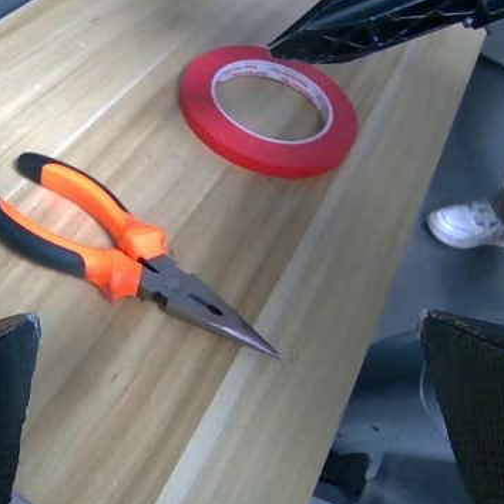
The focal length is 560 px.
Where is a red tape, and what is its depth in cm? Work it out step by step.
Location: (308, 158)
Edge pixels: (183, 82), (353, 143)
Size in pixels = sqrt((353 - 183)^2 + (143 - 82)^2) = 181 px
Real size: about 11.3 cm
Depth = focal length * real size / size in pixels = 560 * 11.3 / 181 = 35.0 cm
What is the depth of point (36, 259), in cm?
25.3
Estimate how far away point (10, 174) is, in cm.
29.3
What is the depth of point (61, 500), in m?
0.211
